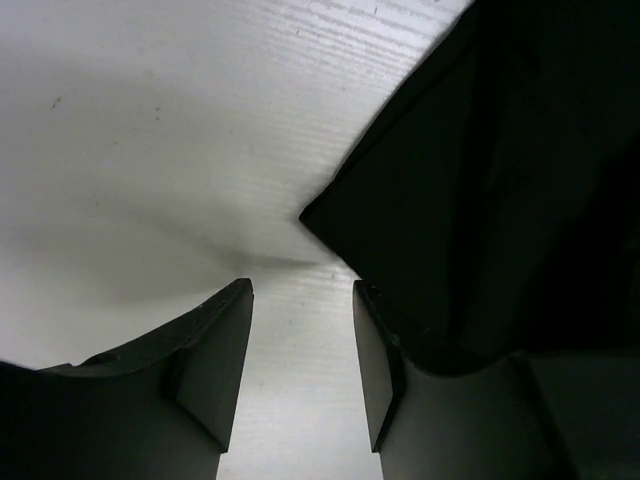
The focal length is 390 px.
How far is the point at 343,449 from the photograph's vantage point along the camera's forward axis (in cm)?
20.7

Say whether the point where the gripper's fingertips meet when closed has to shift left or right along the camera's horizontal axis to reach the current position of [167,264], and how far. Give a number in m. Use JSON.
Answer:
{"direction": "left", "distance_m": 0.052}

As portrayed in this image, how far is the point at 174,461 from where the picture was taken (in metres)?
0.076

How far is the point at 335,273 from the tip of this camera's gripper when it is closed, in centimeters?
1.9

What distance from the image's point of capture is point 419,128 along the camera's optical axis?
14.5 centimetres

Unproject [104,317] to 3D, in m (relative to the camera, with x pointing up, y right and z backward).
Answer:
(-0.027, -0.083, -0.147)

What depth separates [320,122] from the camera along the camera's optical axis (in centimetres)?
13.8

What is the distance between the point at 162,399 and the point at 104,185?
9.1cm

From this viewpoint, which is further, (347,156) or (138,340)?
(347,156)

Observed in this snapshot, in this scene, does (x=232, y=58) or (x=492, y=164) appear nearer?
(x=232, y=58)

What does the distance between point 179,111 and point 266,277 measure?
68 millimetres

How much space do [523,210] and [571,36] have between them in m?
0.067

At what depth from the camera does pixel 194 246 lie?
14.5 cm

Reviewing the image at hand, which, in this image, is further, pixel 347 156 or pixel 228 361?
pixel 347 156

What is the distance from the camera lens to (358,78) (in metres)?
0.135

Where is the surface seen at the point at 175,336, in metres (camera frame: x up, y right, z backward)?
(-0.021, -0.033, -0.088)

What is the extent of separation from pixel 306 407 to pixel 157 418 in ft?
0.446

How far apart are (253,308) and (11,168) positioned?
9.4 cm

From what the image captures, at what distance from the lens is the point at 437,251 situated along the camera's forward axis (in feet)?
0.549

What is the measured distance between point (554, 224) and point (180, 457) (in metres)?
0.168

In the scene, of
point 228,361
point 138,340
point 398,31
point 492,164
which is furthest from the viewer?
point 492,164

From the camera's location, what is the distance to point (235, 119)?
131mm

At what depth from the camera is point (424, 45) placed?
0.447 feet

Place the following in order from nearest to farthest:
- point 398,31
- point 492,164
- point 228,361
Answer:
1. point 228,361
2. point 398,31
3. point 492,164

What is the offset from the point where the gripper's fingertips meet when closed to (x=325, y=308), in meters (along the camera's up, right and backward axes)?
(-0.011, 0.007, -0.020)

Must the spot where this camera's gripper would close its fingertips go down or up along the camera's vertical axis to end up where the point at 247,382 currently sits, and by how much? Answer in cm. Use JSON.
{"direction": "down", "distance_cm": 4.5}

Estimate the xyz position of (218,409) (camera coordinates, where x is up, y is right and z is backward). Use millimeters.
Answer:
(-43, -27, -103)
